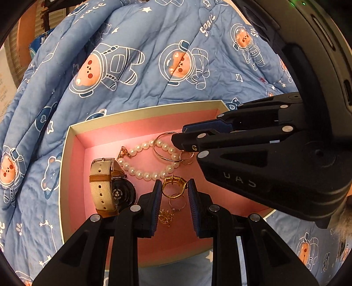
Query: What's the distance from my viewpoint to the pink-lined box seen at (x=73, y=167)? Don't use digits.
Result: Twelve centimetres.
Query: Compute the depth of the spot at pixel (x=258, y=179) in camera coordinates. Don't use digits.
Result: Four centimetres.
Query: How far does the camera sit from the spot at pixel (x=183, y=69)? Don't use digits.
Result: Twenty centimetres.
